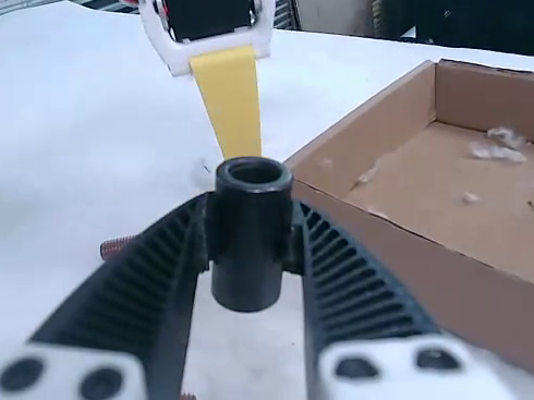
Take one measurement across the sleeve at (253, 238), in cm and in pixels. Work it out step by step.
True span ≈ 4.0 cm
Edges: (245, 157), (260, 310)
Apparent span = sqrt((260 - 245)^2 + (310 - 157)^2) = 154 px
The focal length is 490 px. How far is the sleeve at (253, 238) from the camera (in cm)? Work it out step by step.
Distance = focal length * true span / apparent span = 490 * 4.0 / 154 = 12.7 cm
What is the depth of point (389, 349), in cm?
7.6
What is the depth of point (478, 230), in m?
0.230
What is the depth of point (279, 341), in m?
0.186
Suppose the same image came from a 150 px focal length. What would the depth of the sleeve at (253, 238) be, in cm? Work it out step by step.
Distance = focal length * true span / apparent span = 150 * 4.0 / 154 = 3.9 cm
